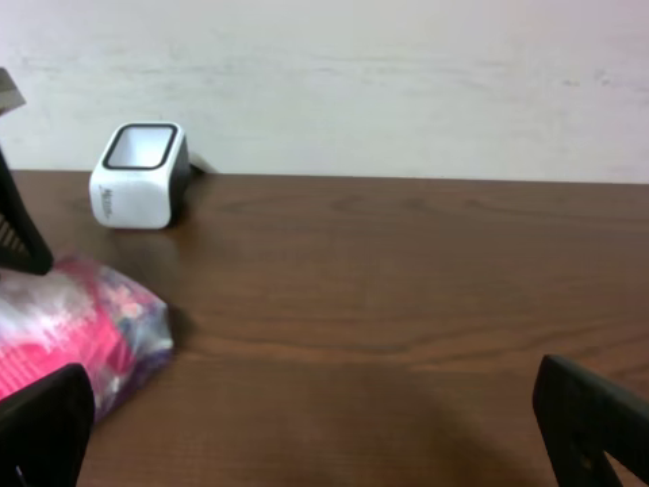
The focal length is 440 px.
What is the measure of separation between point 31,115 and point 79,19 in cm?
15.6

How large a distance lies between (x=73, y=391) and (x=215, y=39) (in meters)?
0.523

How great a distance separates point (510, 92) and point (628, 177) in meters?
0.207

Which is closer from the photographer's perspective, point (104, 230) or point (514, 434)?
point (514, 434)

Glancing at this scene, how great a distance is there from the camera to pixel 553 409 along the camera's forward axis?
9.1 centimetres

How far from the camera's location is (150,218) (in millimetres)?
467

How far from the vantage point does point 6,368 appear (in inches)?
9.18

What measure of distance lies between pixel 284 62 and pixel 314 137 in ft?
0.328

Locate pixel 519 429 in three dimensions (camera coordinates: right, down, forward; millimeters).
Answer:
(121, 116, 277)

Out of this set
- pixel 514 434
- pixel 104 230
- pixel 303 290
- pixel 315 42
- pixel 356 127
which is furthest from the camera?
pixel 356 127

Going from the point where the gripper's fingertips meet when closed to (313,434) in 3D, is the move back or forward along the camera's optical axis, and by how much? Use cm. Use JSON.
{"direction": "forward", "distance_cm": 17.5}

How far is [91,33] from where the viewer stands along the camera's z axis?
0.524m

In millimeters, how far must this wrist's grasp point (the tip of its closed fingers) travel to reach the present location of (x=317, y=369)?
227

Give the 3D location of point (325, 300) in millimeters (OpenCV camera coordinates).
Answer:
(0, 50, 381)

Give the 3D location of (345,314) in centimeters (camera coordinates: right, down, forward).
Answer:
(1.7, 5.9, 36.5)

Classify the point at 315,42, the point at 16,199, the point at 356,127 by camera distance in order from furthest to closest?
the point at 356,127 > the point at 315,42 > the point at 16,199

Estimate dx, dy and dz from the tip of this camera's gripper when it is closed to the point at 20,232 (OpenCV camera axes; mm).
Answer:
(-162, -41, 137)

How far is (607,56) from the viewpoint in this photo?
517 millimetres

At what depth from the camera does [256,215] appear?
1.675 ft

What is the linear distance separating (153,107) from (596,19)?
0.540 metres

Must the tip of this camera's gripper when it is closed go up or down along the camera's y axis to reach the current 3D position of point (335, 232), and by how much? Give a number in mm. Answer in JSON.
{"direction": "up", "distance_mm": 47}

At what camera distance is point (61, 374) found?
0.088 metres

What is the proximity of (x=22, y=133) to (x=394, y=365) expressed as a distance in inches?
23.72

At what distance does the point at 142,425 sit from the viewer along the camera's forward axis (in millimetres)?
273

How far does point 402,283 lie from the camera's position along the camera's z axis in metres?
0.403

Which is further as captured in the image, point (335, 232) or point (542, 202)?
point (542, 202)

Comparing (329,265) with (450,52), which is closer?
(329,265)
